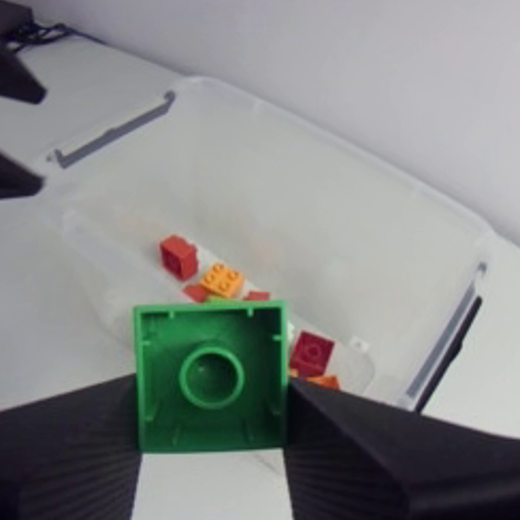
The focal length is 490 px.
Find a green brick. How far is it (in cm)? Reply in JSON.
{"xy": [184, 380], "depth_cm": 9.5}
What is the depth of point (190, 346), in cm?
10.4
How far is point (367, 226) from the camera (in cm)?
35.3
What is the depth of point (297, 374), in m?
0.390
